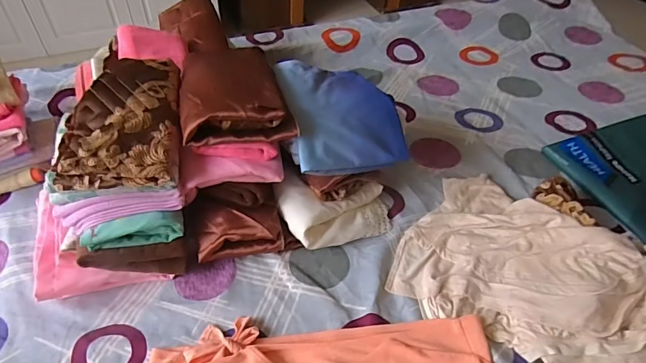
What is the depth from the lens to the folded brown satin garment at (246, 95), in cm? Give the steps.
Edge pixels: (180, 124), (296, 124)
True size across the view: about 17.0 cm
Size in pixels = 296 - 180 = 116 px
Focal length: about 420 px
Depth = focal length * true size / size in pixels = 420 * 17.0 / 116 = 61.6 cm
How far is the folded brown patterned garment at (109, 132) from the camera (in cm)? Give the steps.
Edge pixels: (114, 59), (114, 188)
True size across the view: about 18.1 cm
Size in pixels = 188 - 59 = 129 px
Depth = focal length * true size / size in pixels = 420 * 18.1 / 129 = 58.9 cm
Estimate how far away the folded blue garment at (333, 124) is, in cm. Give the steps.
Edge pixels: (290, 147), (407, 147)
True size across the view: about 18.3 cm
Size in pixels = 407 - 290 = 117 px
Depth = focal length * true size / size in pixels = 420 * 18.3 / 117 = 65.7 cm
